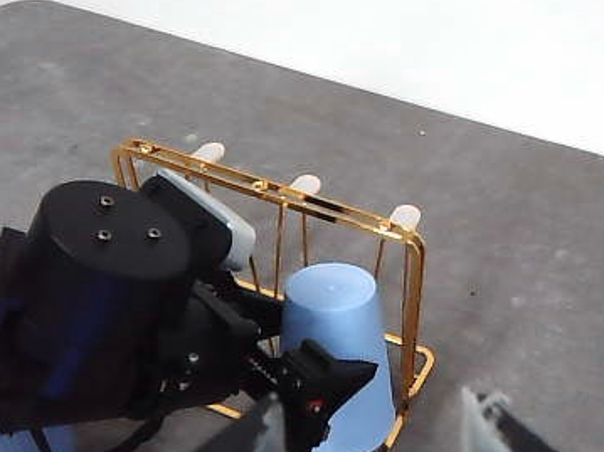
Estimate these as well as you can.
In the left-right direction, how far is the pale blue ribbed plastic cup located at x=330, y=299 from the fingers?
Left by 3 centimetres
Report the depth value at the pale blue ribbed plastic cup located at x=330, y=299.
~44 centimetres
